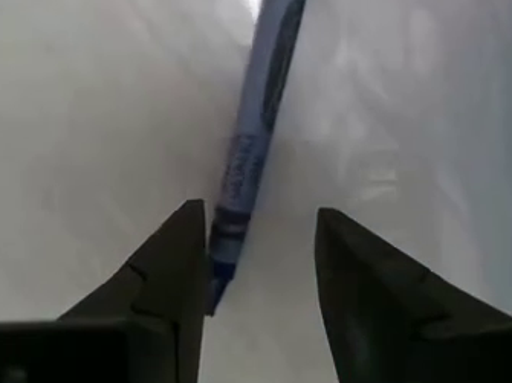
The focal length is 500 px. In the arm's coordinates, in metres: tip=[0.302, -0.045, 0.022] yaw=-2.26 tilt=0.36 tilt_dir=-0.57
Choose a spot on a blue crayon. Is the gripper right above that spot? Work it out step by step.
Blue crayon: pixel (260, 98)
Spot straight below the gripper: (263, 229)
Error right in the image ≈ -0.002 m
Error up in the image ≈ 0.029 m
Image right, in the arm's axes = (cos(yaw), sin(yaw)) = (cos(-2.26), sin(-2.26)) = (-0.636, -0.772)
Image up, in the arm's axes = (-sin(yaw), cos(yaw)) = (0.772, -0.636)
Move = error right · image right + error up · image up = -0.002 · (-0.636, -0.772) + 0.029 · (0.772, -0.636) = (0.024, -0.017) m
Target = tip + move = (0.302, -0.045) + (0.024, -0.017) = (0.326, -0.062) m
Distance to move = √(0.024² + (-0.017)²) = 0.029 m
Lined up (within 0.02 m)? 0.029 ≥ 0.02, so no
